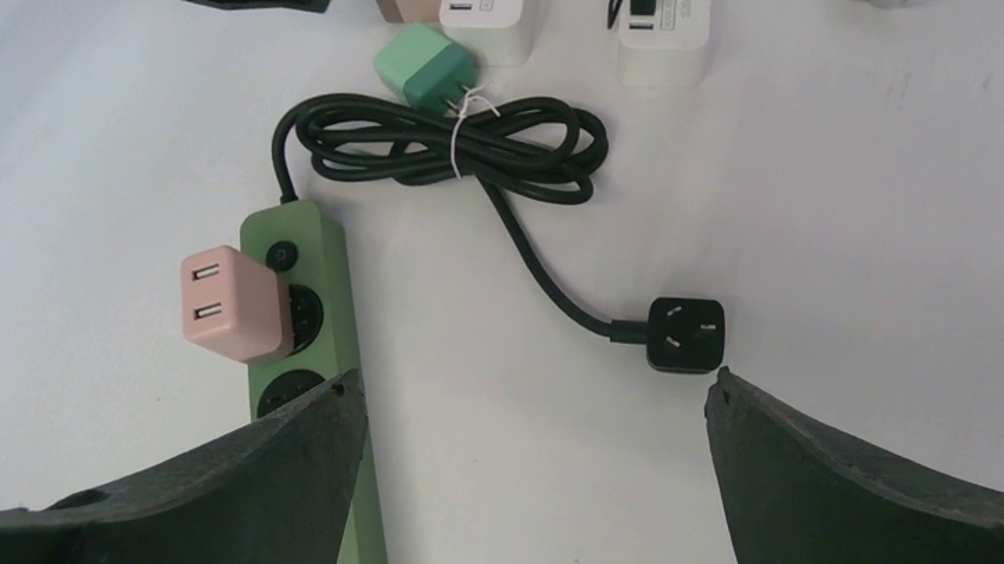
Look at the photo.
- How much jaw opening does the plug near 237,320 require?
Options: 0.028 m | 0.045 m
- 0.045 m
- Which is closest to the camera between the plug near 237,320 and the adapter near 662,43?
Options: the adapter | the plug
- the plug
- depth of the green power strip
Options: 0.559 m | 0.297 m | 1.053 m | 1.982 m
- 0.297 m
